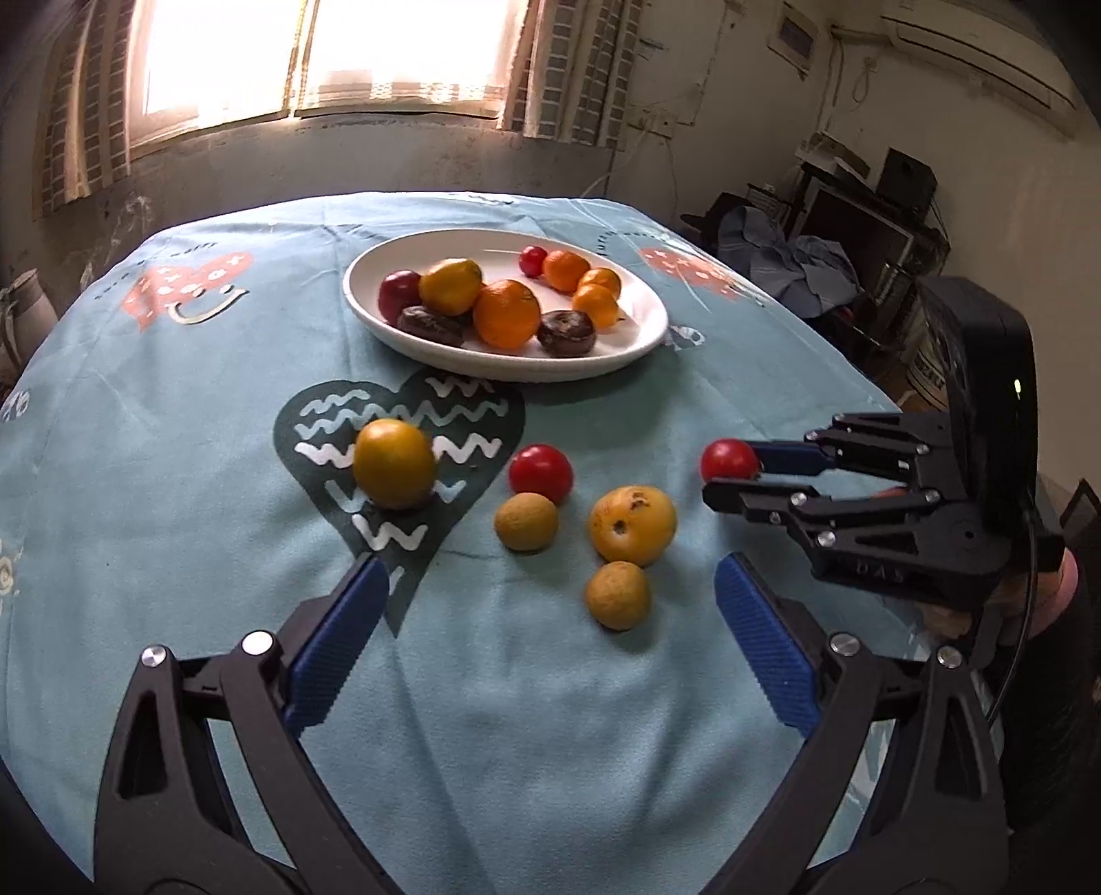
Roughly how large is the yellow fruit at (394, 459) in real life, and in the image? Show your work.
True size ~ 3.9 cm
Edges: (394, 419), (394, 509)
Size in pixels = 509 - 419 = 90 px
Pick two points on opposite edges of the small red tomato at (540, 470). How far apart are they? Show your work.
True size ~ 3.0 cm
Edges: (510, 462), (573, 480)
Size in pixels = sqrt((573 - 510)**2 + (480 - 462)**2) = 66 px
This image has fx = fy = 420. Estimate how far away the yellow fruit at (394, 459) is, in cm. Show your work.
Depth = focal length * true size / size in pixels = 420 * 3.9 / 90 = 18.2 cm
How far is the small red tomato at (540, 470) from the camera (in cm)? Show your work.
Depth = focal length * true size / size in pixels = 420 * 3.0 / 66 = 19.1 cm
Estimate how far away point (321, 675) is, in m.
0.070
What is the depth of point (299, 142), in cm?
70.5
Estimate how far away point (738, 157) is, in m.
1.164
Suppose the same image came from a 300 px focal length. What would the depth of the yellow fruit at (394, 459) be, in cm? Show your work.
Depth = focal length * true size / size in pixels = 300 * 3.9 / 90 = 13.0 cm
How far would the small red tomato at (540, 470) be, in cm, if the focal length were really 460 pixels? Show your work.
Depth = focal length * true size / size in pixels = 460 * 3.0 / 66 = 20.9 cm
